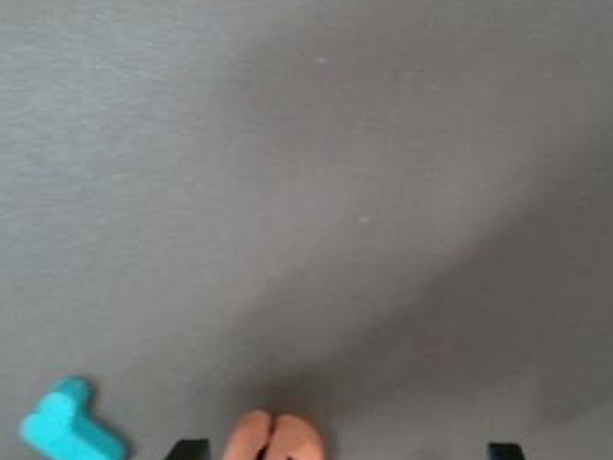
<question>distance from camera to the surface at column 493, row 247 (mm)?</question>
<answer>168 millimetres</answer>
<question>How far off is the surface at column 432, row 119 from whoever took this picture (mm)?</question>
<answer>162 millimetres</answer>
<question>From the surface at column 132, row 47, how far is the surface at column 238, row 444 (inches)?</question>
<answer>3.9 inches</answer>
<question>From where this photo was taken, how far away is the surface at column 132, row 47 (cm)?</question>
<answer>16.3 centimetres</answer>
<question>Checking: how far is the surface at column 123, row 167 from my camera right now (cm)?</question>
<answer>16.9 centimetres</answer>
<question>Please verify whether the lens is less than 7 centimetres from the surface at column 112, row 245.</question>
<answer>Nope</answer>
